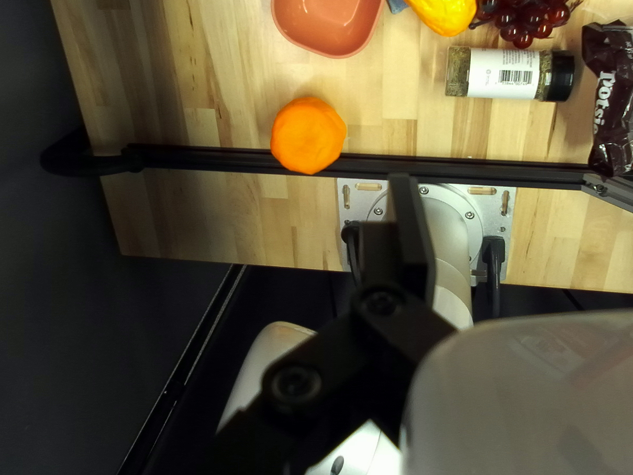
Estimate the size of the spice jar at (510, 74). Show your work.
True size ≈ 10.7 cm
Opposite edges: (446, 71), (574, 77)
Size in the image = √((574 - 446)² + (77 - 71)²) = 128 px
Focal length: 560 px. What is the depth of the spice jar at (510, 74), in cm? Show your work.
Distance from the camera = focal length · true size / size in the image = 560 · 10.7 / 128 = 46.8 cm
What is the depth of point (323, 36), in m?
0.515
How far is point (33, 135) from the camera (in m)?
0.588
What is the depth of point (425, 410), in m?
0.070
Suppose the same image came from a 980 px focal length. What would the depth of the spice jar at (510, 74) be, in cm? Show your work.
Distance from the camera = focal length · true size / size in the image = 980 · 10.7 / 128 = 81.9 cm
